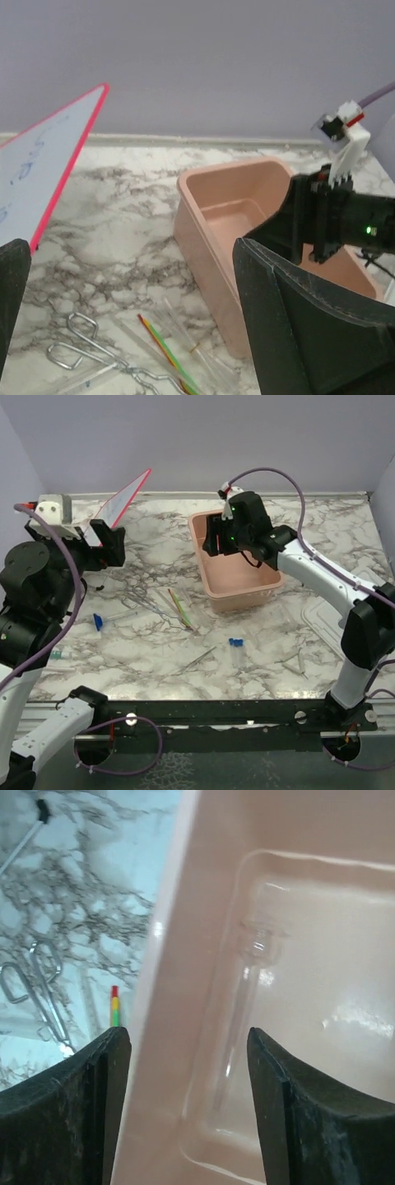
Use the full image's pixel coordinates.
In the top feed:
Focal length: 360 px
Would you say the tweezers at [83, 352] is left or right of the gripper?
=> left
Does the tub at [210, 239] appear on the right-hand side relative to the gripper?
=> Yep.
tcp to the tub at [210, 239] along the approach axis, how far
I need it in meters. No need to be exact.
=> 0.20
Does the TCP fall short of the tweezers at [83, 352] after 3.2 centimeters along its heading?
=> Yep.
